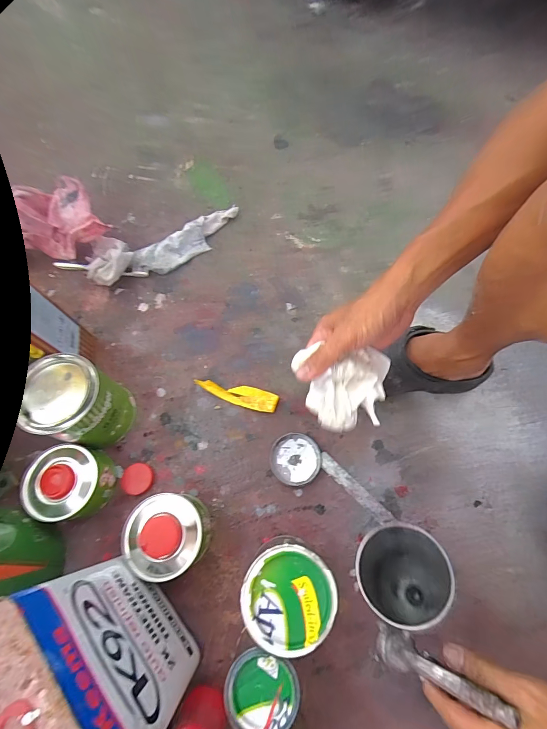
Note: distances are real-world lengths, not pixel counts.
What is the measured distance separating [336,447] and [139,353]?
0.384m

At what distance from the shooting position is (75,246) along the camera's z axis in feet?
2.203

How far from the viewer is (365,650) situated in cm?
43.9

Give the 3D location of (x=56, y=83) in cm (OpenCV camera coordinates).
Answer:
(-58.4, -75.8, 91.4)

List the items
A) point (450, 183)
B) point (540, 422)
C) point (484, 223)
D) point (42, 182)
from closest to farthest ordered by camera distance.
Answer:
point (484, 223), point (540, 422), point (450, 183), point (42, 182)

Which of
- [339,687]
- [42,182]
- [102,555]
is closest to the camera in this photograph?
[339,687]

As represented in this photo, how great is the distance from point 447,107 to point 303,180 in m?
0.442

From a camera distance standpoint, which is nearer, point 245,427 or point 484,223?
point 484,223

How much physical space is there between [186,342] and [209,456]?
213mm

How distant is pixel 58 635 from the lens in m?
0.267

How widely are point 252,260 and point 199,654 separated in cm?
62.6

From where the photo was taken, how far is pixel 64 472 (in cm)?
47.3

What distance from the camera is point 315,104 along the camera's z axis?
86.3 cm

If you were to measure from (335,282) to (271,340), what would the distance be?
0.171 metres

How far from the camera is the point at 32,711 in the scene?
233 millimetres

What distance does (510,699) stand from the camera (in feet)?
0.951

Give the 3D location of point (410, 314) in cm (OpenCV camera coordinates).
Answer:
(15.0, -5.5, 37.1)

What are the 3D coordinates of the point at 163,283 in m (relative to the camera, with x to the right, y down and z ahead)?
(-0.216, -0.160, 0.668)

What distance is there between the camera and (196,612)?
1.502ft

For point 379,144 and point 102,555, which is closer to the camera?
point 102,555

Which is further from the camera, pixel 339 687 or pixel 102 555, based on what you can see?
pixel 102 555

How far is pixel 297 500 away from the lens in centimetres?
51.0

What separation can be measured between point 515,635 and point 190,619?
426 mm
